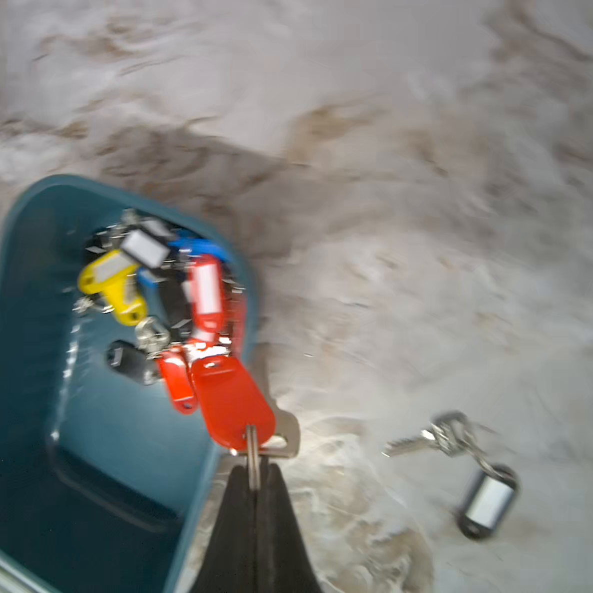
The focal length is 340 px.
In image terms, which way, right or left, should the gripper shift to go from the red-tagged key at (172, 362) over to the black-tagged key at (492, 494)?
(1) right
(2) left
1

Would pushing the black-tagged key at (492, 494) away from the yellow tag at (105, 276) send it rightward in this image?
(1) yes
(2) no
1

